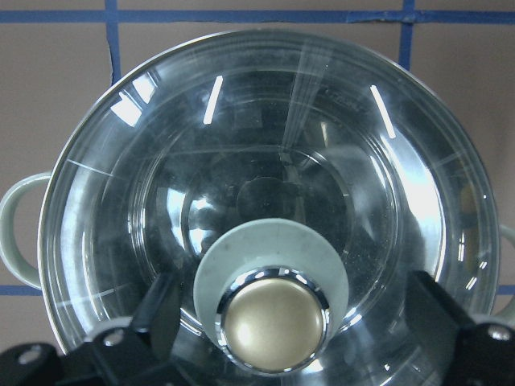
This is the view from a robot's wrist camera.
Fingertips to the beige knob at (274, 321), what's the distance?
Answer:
2.4 cm
